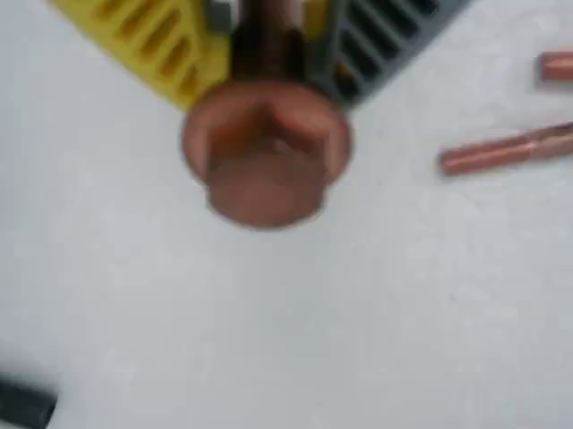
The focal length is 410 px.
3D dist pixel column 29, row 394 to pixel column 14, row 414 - 1.2 centimetres
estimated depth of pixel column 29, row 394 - 23.0 centimetres
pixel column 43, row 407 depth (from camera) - 22.6 centimetres
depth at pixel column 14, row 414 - 22.3 centimetres
